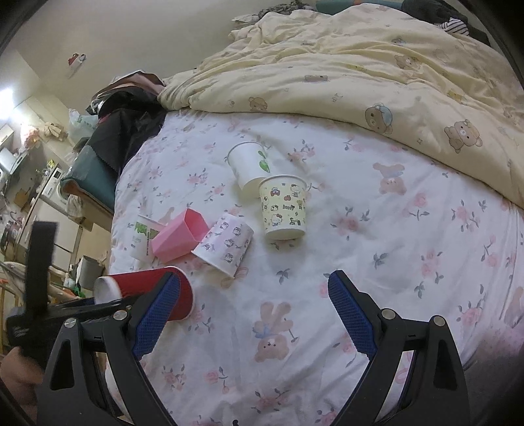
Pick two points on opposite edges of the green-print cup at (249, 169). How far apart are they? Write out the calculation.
Real size ≈ 5.9 cm
Edge pixels: (235, 176), (268, 161)
Size in pixels = sqrt((268 - 235)^2 + (176 - 161)^2) = 36 px
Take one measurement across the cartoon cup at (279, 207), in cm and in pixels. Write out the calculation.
Real size ≈ 5.6 cm
Edge pixels: (261, 207), (305, 207)
Size in pixels = 305 - 261 = 44 px
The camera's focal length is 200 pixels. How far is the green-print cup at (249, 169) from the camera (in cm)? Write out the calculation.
Depth = focal length * real size / size in pixels = 200 * 5.9 / 36 = 32.8 cm
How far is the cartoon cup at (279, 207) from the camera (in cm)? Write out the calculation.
Depth = focal length * real size / size in pixels = 200 * 5.6 / 44 = 25.5 cm
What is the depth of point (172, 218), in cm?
40.4
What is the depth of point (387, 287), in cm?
18.4
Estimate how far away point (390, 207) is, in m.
0.222
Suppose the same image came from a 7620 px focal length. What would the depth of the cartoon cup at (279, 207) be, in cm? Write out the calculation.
Depth = focal length * real size / size in pixels = 7620 * 5.6 / 44 = 969.8 cm
